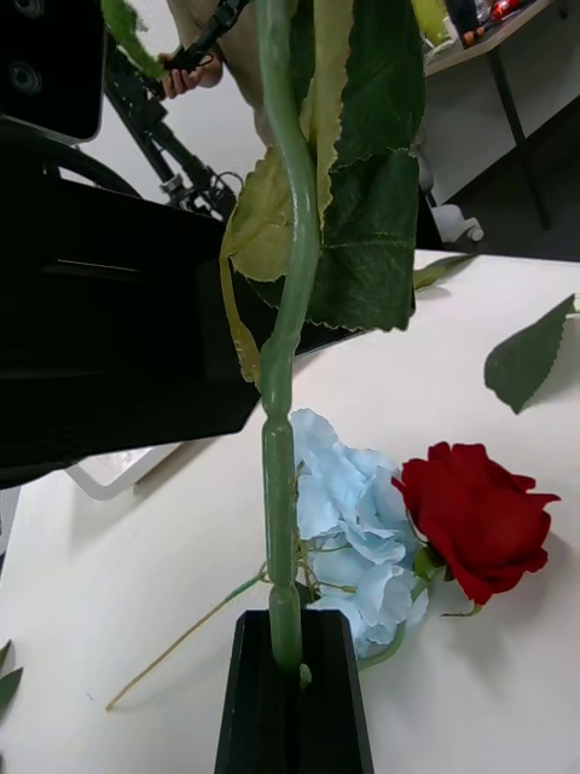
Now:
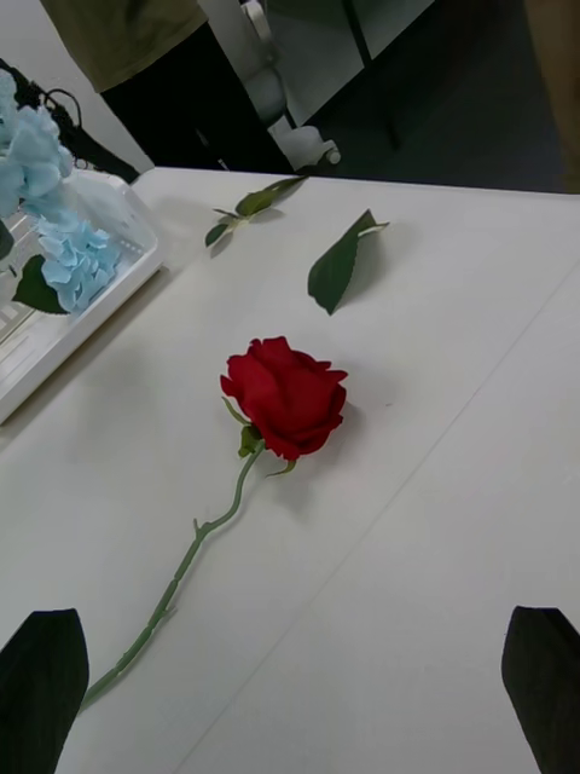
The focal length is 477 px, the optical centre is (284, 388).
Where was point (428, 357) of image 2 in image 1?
out of view
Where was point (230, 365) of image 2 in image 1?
[405, 469]
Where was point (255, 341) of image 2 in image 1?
[443, 445]
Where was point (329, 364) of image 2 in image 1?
[532, 483]
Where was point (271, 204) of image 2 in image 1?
[435, 282]
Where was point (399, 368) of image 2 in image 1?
out of view
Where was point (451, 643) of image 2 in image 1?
out of view
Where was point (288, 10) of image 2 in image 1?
[438, 98]
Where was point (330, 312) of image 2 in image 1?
[517, 411]
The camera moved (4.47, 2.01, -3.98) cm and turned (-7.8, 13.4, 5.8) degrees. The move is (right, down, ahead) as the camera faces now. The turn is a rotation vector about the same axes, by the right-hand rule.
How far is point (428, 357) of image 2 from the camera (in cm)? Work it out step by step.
Same point in image 1: out of view, so can't triangulate
Depth by eye: about 34.1 cm
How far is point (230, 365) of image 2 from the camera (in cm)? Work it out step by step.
Same point in image 1: (405, 469)
Lens distortion: small
Corrected for the turn = (405, 469) rotated by (7.8, -13.4, -5.8) degrees = (294, 395)
Shift in x = 294 - 230 = 64 px
Pixels from centre = 294 - 284 = 10 px
Depth = (focal length * move right - pixels from centre * move ahead) / shift = (477 * 4.47 - 10 * (-3.98)) / 64 = (2132.19 - (-39.8)) / 64 = 2171.99 / 64 = 33.9 cm
